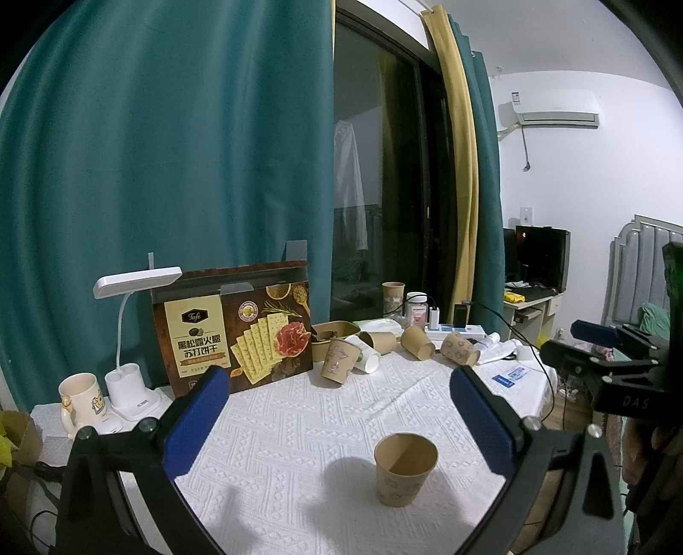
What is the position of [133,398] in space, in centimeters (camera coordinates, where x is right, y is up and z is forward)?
(-41.1, -21.6, 37.6)

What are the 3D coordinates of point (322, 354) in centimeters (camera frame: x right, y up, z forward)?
(-4.0, -15.9, 65.3)

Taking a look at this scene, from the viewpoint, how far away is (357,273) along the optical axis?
1580 mm

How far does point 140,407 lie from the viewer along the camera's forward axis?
0.374 meters

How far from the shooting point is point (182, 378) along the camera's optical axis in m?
0.429

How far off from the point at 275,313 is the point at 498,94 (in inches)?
106.16

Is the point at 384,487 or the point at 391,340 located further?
the point at 391,340

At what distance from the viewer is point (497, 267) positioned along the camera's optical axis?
1.093 m

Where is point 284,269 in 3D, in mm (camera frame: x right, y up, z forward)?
(-112, 47, 538)

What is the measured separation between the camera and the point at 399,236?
1412 mm

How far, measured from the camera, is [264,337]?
53.0 centimetres

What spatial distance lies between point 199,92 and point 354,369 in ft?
2.506

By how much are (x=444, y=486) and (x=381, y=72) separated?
196.6 centimetres

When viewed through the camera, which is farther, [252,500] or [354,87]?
[354,87]

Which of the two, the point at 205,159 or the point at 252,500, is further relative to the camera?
the point at 205,159

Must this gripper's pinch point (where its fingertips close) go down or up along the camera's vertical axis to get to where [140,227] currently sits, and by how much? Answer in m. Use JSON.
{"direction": "up", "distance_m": 0.167}

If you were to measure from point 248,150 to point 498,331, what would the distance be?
4.292 feet

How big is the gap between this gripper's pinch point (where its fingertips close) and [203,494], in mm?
317

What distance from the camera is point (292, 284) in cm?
55.3

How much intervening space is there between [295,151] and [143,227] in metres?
0.394

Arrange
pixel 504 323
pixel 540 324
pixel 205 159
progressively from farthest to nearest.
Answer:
pixel 540 324, pixel 504 323, pixel 205 159

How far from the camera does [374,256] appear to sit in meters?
1.549

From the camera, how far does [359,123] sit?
144.5 cm

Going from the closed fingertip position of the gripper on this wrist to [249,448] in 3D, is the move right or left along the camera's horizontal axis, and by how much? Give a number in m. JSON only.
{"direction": "left", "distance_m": 0.140}

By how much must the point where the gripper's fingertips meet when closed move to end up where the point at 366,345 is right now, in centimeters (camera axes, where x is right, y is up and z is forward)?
(6.7, -9.3, 48.5)

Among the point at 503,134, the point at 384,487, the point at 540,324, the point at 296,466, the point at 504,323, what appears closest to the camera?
the point at 384,487

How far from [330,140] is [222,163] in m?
0.271
